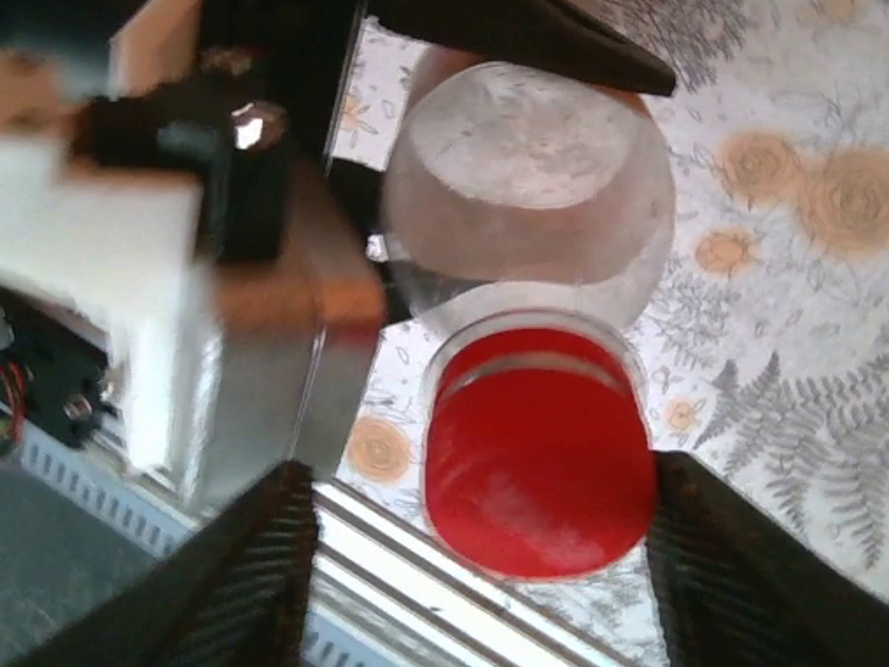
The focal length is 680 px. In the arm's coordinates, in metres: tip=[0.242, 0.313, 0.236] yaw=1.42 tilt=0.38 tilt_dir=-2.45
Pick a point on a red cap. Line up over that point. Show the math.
Red cap: pixel (534, 456)
Where the gripper would land: (482, 488)
Offset right in the image ~ 0.010 m
Offset up in the image ~ 0.011 m
Image right, in the arm's axes = (cos(yaw), sin(yaw)) = (cos(1.42), sin(1.42)) = (0.150, 0.989)
Image up, in the arm's axes = (-sin(yaw), cos(yaw)) = (-0.989, 0.150)
Move = offset right * image right + offset up * image up = 0.010 * (0.150, 0.989) + 0.011 * (-0.989, 0.150) = (-0.009, 0.012) m
Goal = tip + move = (0.242, 0.313) + (-0.009, 0.012) = (0.233, 0.325) m
Distance to move = sqrt((-0.009)**2 + 0.012**2) = 0.015 m
Lined up to begin with (within 0.02 m)? 0.015 < 0.02, so yes
